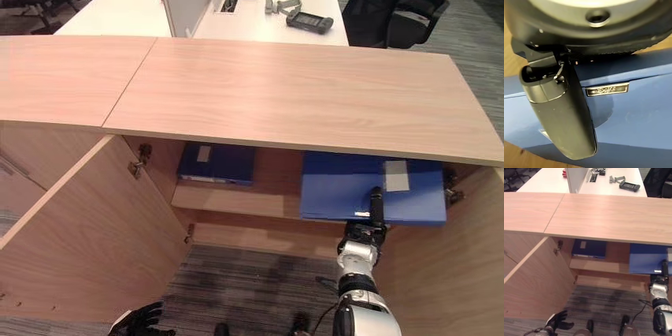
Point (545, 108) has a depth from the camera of 6.3 centimetres.
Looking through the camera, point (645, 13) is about 4.5 centimetres away.
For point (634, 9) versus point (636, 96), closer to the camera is point (634, 9).
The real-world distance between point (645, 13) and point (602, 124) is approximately 9.7 centimetres.
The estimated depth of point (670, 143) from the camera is 13.2 centimetres.
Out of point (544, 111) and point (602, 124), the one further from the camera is point (602, 124).
